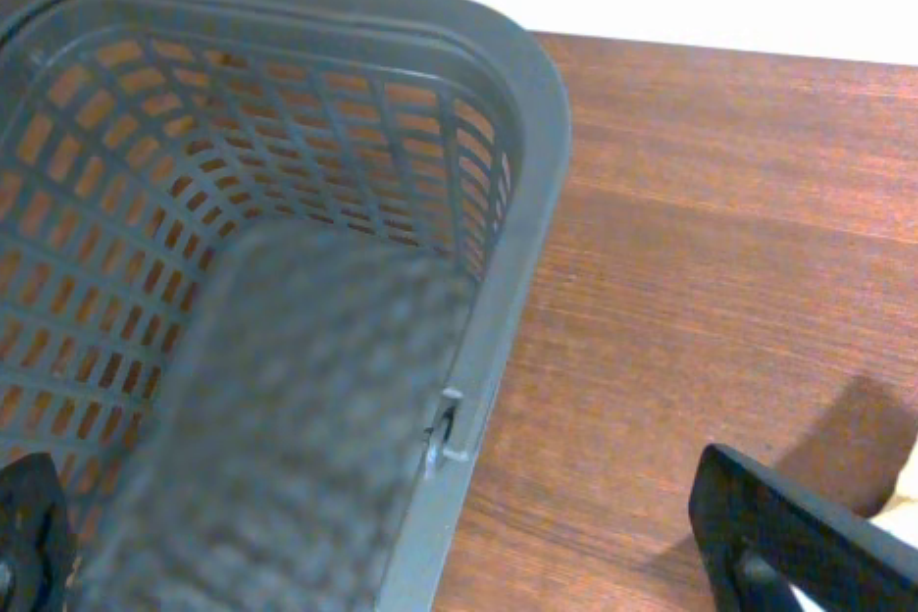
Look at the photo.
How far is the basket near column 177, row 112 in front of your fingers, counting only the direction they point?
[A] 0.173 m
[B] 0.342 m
[B]
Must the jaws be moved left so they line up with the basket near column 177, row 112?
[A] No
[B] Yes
[B]
